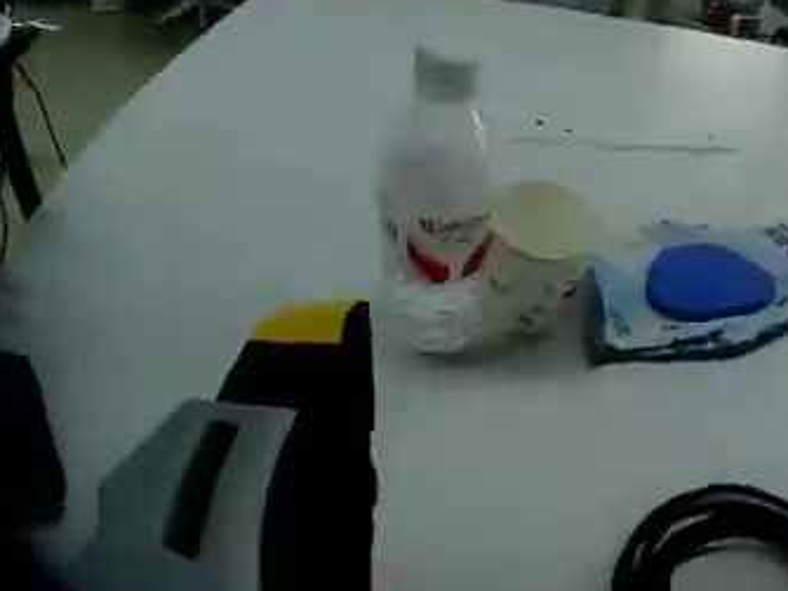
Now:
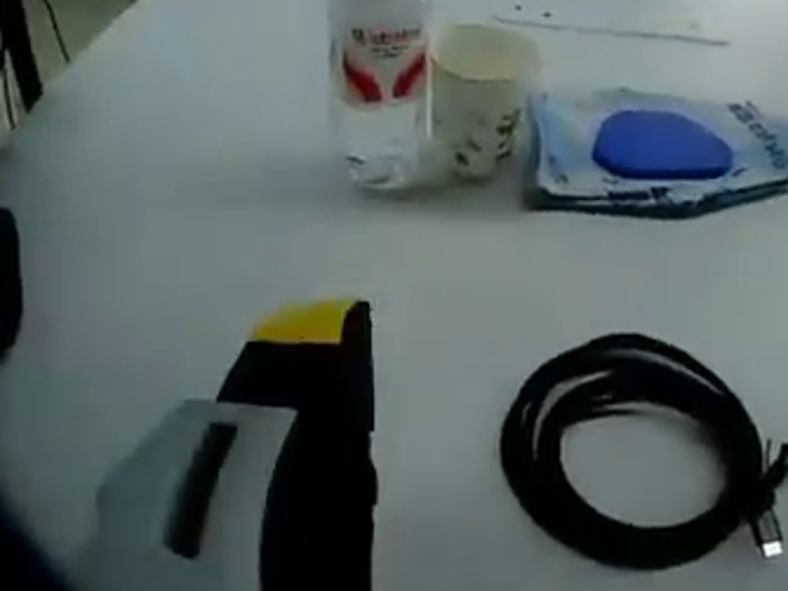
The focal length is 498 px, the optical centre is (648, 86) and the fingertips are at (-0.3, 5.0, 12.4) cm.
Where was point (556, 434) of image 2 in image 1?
[666, 574]
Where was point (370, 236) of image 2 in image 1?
[434, 403]
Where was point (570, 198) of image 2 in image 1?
[634, 351]
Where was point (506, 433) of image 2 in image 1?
[617, 575]
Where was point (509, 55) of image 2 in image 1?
[567, 219]
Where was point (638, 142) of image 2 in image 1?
[687, 281]
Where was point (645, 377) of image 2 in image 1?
[738, 517]
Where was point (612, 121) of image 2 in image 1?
[659, 260]
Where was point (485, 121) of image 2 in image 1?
[552, 289]
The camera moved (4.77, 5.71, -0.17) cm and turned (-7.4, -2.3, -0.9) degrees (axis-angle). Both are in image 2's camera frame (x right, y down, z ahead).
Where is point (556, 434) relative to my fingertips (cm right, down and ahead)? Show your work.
Match in image 1: (666, 574)
Lens distortion: too large to triangulate
Depth ≈ 16.3 cm
Right of the camera ≈ -3.8 cm
Down from the camera ≈ 14.1 cm
From the fingertips = (right, down, depth) - fingertips = (-3.8, 14.1, 16.3) - (-0.3, 5.0, 12.4) = (-3.5, 9.1, 3.9) cm
Between the fingers? no
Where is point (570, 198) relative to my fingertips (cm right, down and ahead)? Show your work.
Match in image 1: (634, 351)
Lens distortion: noticeable, but triangulation still works here
With the camera's turn undone = (634, 351) rotated by (7.4, 2.3, 0.9) degrees = (651, 273)
Parallax in x = 651 - 570 = 81 px
Pixels from centre = 651 - 648 = 3 px
Depth = (focal length * move right - pixels from centre * move ahead) / parallax = (498 * 4.77 - 3 * (-0.17)) / 81 = (2375.46 - (-0.51)) / 81 = 2375.97 / 81 = 29.3 cm
Right of the camera ≈ -4.8 cm
Down from the camera ≈ 6.8 cm
From the fingertips = (right, down, depth) - fingertips = (-4.8, 6.8, 29.3) - (-0.3, 5.0, 12.4) = (-4.5, 1.8, 16.9) cm
Between the fingers? no
